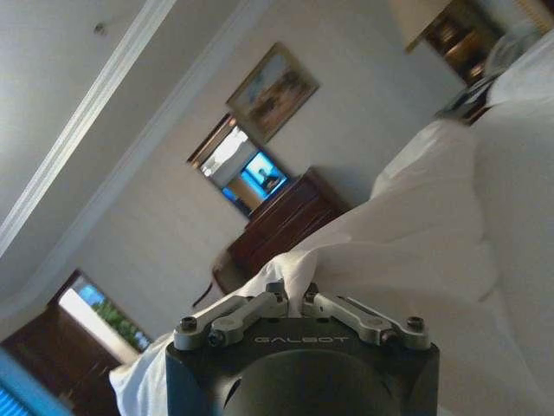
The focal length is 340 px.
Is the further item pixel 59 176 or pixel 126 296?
pixel 126 296

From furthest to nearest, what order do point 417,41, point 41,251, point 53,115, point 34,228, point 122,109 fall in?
point 41,251 → point 34,228 → point 122,109 → point 53,115 → point 417,41

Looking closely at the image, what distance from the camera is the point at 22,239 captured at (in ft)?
11.786

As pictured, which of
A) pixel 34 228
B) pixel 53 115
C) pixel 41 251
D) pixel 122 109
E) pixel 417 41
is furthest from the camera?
pixel 41 251

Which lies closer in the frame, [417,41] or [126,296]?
[417,41]

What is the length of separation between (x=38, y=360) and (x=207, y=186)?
10.542 feet

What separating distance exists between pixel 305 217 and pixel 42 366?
397.2 centimetres

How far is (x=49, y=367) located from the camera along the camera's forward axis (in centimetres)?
437.1

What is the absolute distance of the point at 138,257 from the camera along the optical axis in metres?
4.325

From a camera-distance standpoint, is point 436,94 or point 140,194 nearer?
point 436,94

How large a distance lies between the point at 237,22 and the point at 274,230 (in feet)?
6.857

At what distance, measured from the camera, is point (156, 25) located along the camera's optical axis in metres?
2.548

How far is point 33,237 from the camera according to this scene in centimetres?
374.5

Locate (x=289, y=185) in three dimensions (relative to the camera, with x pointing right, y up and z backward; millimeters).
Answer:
(171, 251, -3465)

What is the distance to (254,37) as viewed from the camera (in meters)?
3.342

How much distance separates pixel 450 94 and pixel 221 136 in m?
2.276

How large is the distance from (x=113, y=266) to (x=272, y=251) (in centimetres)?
239.0

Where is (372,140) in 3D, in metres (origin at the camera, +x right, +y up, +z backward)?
(0.996, 0.695, -3.374)

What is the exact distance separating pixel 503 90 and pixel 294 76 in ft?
7.606

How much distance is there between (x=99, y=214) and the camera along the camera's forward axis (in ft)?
14.012

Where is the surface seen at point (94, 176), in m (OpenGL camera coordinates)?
(-1.987, 0.381, -3.762)

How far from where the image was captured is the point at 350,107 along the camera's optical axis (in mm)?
3333

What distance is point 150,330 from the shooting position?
460.0 centimetres
